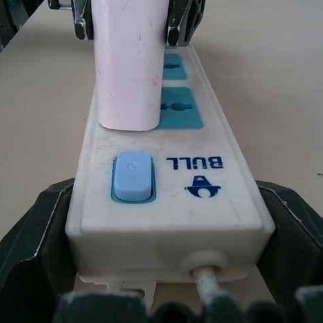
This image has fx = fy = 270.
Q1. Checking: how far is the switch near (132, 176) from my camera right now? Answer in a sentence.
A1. Along the camera's viewing axis, the switch near (132, 176) is 75 mm out.

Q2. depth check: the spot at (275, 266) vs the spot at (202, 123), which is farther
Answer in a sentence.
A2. Of the spot at (275, 266) and the spot at (202, 123), the one with the larger depth is the spot at (202, 123).

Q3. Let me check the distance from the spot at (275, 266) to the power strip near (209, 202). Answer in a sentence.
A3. The actual distance between the spot at (275, 266) and the power strip near (209, 202) is close to 24 mm.

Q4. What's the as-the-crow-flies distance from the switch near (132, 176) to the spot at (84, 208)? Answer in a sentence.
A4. The actual distance between the switch near (132, 176) and the spot at (84, 208) is close to 16 mm.

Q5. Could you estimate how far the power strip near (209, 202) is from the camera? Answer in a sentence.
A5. Seen from the camera, the power strip near (209, 202) lies at a depth of 74 mm.

